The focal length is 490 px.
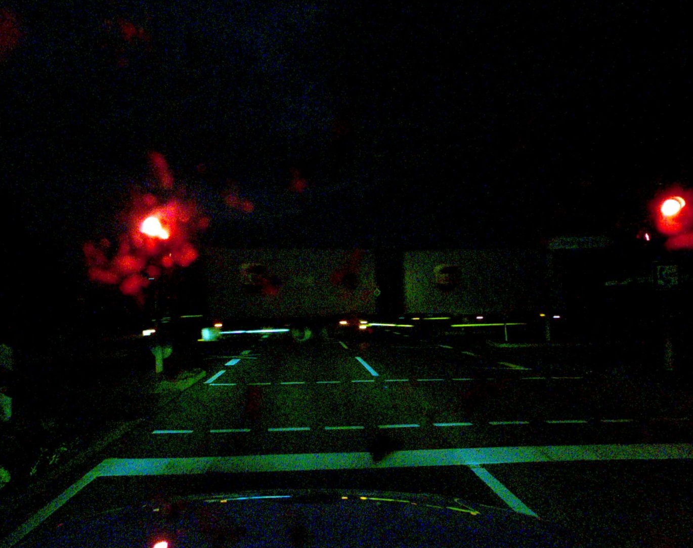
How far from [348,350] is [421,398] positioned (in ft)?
29.6

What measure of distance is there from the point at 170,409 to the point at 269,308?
1275 cm

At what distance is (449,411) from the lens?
7028mm

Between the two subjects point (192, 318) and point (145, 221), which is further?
point (192, 318)

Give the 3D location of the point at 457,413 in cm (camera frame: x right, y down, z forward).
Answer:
(151, 188, 680)

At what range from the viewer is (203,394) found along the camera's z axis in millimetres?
8432

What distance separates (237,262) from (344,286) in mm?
4751

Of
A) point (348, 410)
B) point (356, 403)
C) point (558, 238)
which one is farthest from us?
point (558, 238)

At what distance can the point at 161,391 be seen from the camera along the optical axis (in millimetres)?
8476

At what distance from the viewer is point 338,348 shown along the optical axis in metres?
17.5

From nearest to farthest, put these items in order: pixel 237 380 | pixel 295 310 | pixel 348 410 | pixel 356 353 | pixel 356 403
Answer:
1. pixel 348 410
2. pixel 356 403
3. pixel 237 380
4. pixel 356 353
5. pixel 295 310

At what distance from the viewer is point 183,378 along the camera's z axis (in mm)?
9619

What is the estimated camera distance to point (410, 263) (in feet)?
72.9

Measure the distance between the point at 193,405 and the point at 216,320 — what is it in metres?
12.5

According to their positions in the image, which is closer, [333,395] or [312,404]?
[312,404]

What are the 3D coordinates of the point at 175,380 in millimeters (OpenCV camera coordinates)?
(-3374, 2076, 9294)

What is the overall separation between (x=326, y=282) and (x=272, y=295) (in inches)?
95.5

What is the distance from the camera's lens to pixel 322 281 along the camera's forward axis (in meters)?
20.9

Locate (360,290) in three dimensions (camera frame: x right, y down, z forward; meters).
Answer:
(0.60, 0.72, 21.54)

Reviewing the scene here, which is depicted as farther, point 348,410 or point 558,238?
point 558,238

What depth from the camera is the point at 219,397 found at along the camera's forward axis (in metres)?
8.05

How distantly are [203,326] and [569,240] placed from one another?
14045 mm

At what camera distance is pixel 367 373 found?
10950 millimetres
